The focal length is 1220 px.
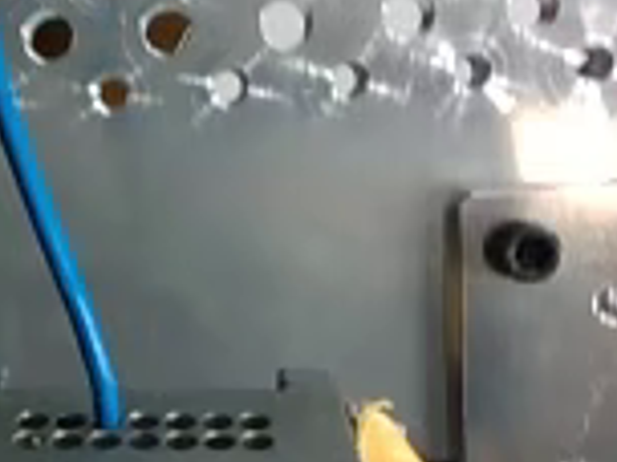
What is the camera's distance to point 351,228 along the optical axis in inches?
8.38

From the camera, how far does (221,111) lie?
208 mm

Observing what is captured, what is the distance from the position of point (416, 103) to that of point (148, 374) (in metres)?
0.065

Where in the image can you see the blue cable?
(18, 131)

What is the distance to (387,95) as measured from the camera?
21.1 cm

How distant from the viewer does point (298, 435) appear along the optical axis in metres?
0.120

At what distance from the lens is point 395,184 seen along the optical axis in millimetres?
213

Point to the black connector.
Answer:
[144, 439]

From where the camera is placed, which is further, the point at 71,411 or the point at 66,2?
the point at 66,2

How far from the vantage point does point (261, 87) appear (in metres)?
0.208

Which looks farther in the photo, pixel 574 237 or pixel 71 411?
pixel 574 237

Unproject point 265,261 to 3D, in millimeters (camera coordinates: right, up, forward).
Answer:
(-7, -5, 212)

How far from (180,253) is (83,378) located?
1.09 inches

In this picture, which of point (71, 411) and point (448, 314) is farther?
point (448, 314)

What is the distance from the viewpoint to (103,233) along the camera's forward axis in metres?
0.208

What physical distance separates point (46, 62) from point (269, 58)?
38 mm

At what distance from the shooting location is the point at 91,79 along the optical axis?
0.671 feet

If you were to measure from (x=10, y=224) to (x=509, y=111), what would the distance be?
8.7 cm

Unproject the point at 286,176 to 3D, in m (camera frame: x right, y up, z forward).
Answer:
(-0.004, 0.009, 0.211)
